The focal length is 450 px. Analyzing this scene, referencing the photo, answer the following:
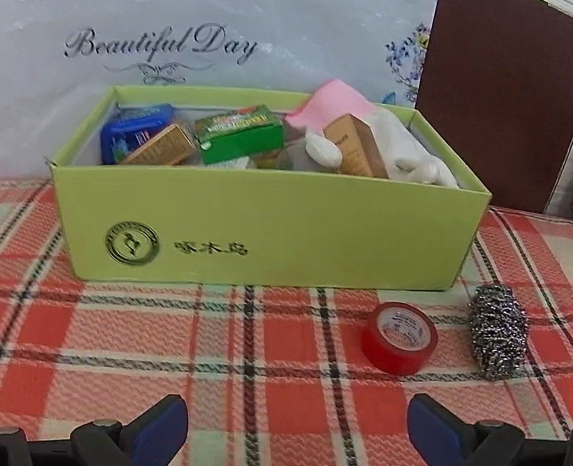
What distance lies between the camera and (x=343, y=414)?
0.23 meters

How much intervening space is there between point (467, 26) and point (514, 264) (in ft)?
0.75

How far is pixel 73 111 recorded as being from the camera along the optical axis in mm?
381

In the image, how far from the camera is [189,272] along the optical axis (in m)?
0.29

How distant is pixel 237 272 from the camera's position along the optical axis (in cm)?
29.4

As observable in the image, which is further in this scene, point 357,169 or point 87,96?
point 87,96

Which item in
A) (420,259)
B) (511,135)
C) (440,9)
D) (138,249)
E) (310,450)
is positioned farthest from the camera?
(511,135)

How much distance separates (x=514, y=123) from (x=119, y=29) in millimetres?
399

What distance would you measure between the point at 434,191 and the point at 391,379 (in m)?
0.12

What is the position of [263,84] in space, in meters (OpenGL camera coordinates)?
(-0.021, 0.134, -0.388)

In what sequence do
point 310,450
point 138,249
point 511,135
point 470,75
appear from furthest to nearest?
point 511,135 → point 470,75 → point 138,249 → point 310,450

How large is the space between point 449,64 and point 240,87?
198 millimetres

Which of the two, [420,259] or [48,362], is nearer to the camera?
[48,362]

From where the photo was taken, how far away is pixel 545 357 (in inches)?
11.17

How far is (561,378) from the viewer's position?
0.27 meters

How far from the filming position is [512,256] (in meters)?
0.38

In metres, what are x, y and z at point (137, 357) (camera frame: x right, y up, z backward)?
(-0.086, -0.070, -0.240)

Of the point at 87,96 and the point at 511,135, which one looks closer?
the point at 87,96

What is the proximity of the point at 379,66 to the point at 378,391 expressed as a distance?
0.938ft

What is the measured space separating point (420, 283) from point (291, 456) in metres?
0.17

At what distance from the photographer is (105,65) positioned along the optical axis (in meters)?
0.36

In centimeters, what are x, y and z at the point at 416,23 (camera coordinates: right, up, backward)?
(11.6, 19.5, -36.9)

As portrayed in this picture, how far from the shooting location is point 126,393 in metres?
0.22
